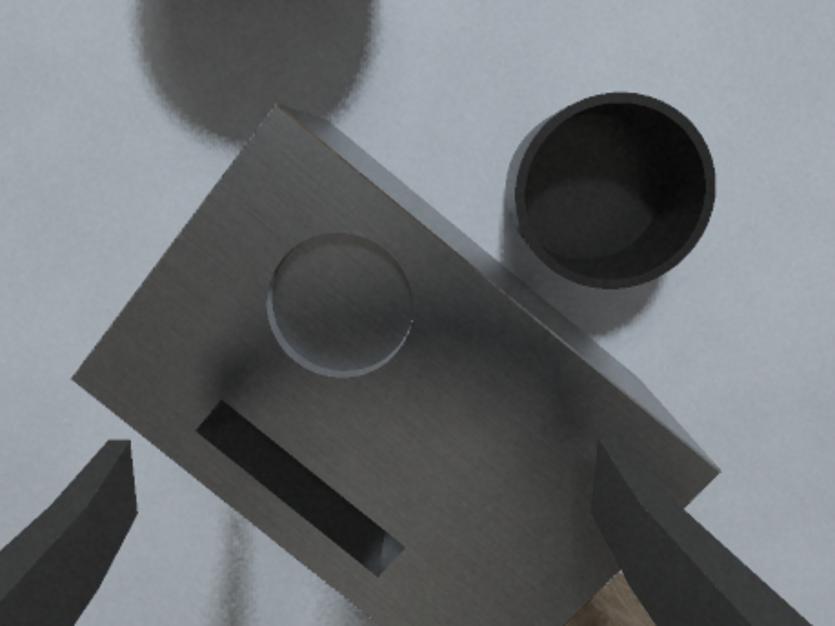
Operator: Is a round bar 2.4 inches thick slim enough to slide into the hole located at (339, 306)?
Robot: no
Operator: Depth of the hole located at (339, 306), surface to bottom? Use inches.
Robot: 0.2 inches
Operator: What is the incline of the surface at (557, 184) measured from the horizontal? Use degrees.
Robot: 0°
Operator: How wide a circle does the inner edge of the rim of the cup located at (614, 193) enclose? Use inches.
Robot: 1.8 inches
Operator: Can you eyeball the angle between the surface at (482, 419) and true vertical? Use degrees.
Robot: 90°
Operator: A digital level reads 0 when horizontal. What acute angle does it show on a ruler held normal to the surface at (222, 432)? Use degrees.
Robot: 0°
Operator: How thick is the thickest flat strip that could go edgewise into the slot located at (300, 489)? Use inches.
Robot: 0.4 inches
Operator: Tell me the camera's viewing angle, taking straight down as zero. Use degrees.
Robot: 12°
